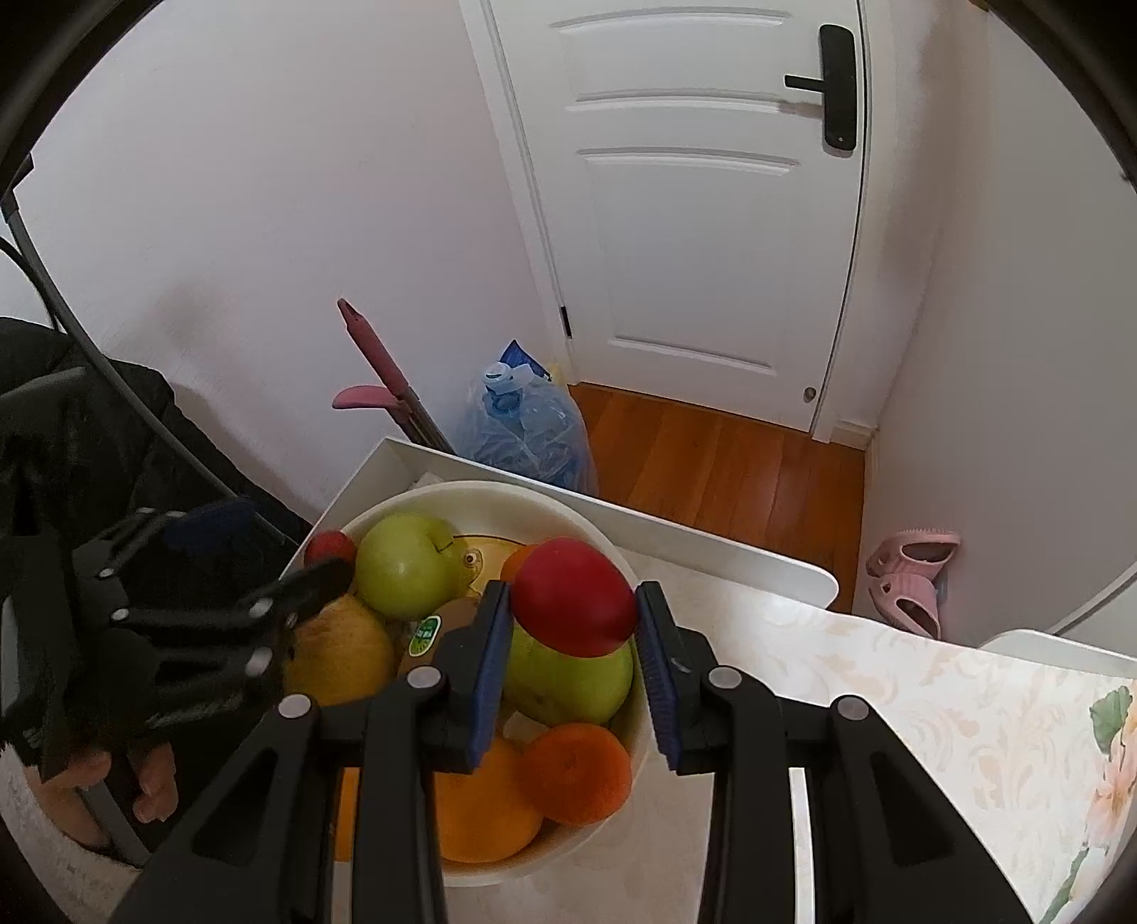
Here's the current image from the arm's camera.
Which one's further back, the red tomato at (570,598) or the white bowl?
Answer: Between the red tomato at (570,598) and the white bowl, the more distant from the lens is the white bowl.
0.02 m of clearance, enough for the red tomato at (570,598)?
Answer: No
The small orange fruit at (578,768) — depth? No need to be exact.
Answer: The range from the camera to the small orange fruit at (578,768) is 0.12 m.
